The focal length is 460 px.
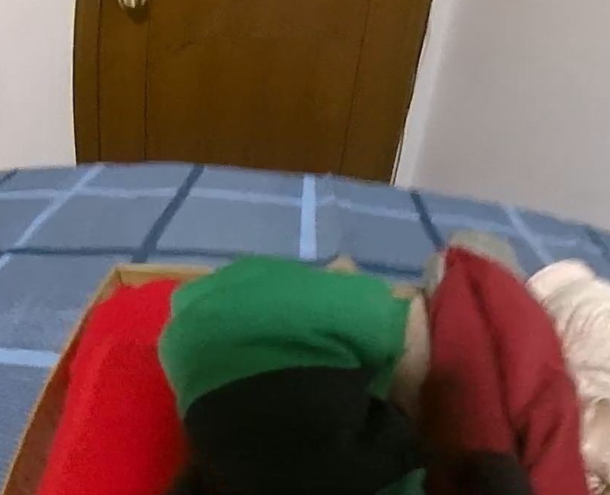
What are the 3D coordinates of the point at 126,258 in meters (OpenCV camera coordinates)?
(-0.115, 0.003, 0.278)

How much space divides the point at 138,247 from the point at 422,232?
0.717 feet

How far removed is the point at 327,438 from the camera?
0.284 ft

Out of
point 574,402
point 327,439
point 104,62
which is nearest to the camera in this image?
point 327,439

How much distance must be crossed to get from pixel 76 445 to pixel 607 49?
1.009m

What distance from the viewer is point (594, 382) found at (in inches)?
5.69

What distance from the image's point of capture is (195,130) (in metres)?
1.112

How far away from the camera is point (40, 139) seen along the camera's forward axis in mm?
967

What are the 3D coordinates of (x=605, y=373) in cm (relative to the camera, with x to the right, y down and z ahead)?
(12.0, 4.5, 14.8)

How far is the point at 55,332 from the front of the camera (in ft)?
0.693

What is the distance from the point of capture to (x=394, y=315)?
11.7cm

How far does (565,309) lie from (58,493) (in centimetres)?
20.5

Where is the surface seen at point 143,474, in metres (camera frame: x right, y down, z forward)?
(-0.043, 0.056, 0.101)

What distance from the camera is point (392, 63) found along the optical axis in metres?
1.202

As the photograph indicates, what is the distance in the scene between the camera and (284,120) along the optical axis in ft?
3.893

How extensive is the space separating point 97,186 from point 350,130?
97.3 cm

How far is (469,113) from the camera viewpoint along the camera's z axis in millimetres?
1134

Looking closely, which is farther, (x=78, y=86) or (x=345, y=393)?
(x=78, y=86)

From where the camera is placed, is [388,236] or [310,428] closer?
[310,428]

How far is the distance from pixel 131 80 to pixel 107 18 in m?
0.175

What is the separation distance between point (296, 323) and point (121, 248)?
221mm

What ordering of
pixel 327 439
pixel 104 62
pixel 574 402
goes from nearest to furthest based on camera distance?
pixel 327 439 < pixel 574 402 < pixel 104 62

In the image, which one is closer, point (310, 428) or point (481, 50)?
point (310, 428)
